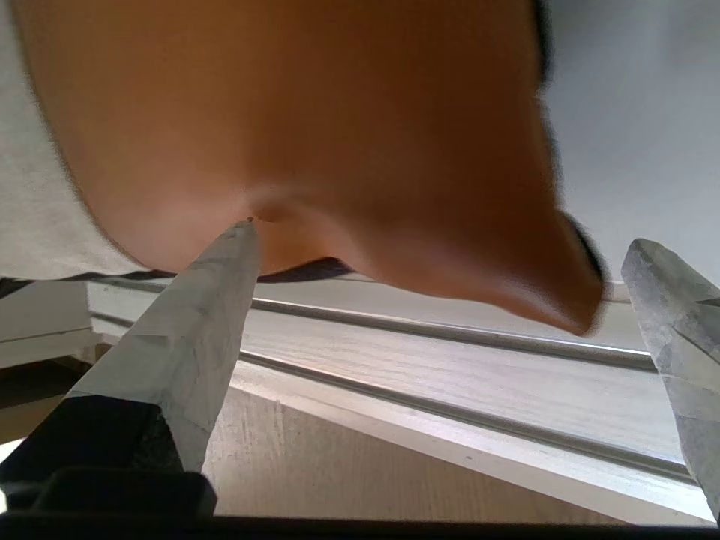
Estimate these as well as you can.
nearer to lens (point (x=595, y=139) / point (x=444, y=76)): point (x=444, y=76)
